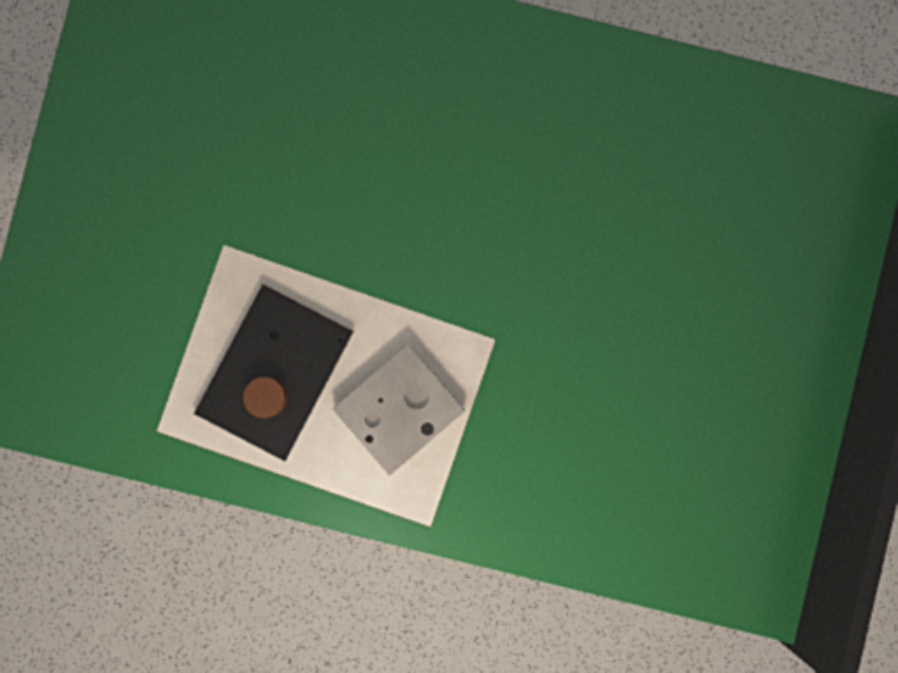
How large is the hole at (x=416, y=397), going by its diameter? 3 cm
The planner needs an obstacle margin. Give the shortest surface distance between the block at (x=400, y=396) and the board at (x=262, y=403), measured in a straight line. 2 cm
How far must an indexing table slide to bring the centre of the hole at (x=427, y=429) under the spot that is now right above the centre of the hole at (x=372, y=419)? 7 cm
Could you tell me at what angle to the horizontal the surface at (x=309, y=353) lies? 0°
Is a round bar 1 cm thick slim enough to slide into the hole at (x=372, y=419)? yes
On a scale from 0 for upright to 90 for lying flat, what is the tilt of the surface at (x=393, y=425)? 90°
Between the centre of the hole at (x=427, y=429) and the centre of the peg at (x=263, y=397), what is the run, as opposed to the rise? 21 cm
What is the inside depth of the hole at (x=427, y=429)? 2 cm
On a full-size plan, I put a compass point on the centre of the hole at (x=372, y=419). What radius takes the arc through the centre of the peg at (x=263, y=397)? 14 cm
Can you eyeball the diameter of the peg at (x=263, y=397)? 5 cm
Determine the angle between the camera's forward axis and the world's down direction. 2°
